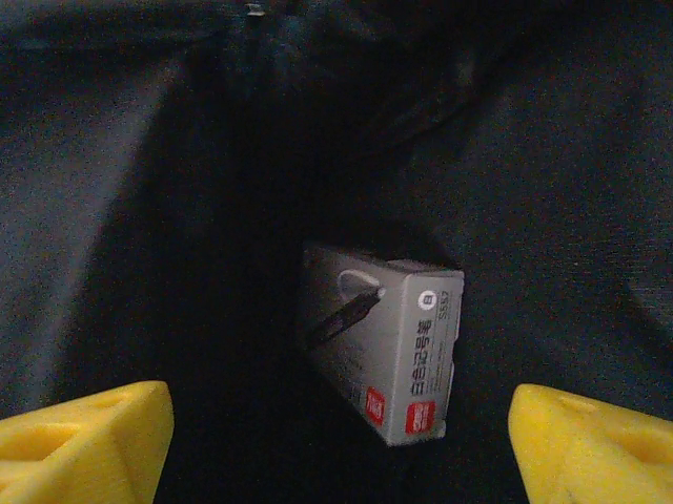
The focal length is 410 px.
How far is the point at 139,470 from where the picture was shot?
8.1cm

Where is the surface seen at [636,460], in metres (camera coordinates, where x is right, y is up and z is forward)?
(0.044, -0.032, 0.061)

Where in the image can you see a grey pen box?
(389, 341)

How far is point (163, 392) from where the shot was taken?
3.57 inches

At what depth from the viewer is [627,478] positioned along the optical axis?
0.190 feet

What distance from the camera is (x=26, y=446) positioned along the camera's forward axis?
0.071 m

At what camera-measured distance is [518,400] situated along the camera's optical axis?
0.090 metres

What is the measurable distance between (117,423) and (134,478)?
14 millimetres

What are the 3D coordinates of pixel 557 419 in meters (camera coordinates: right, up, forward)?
(0.040, -0.032, 0.075)

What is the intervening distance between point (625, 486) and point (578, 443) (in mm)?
11

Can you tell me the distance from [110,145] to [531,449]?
165 mm

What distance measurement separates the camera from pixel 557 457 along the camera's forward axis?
75mm

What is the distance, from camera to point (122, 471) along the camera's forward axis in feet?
0.244

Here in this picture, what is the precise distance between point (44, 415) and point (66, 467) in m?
0.019

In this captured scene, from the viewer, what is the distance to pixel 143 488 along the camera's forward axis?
0.082 m
